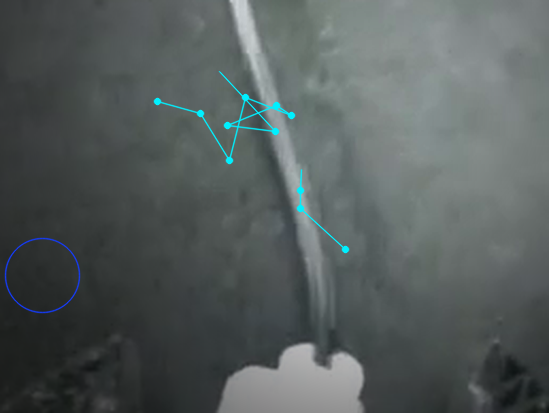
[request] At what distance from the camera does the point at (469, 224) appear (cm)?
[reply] Somewhere near 14.0cm.
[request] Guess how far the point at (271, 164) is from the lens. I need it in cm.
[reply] I'd say 13.8cm.
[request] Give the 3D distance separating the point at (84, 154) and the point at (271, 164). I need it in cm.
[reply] Roughly 2.7cm.
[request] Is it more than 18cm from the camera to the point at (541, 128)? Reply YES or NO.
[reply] NO
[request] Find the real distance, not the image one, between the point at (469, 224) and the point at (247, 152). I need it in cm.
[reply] Just about 3.3cm.
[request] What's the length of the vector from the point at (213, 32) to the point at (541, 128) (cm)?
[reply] Roughly 4.7cm.
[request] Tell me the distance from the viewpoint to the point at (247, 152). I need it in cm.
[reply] Estimated at 13.7cm.
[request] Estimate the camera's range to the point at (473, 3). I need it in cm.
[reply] 13.4cm.
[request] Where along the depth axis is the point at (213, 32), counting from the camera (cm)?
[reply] I'd estimate 13.4cm.
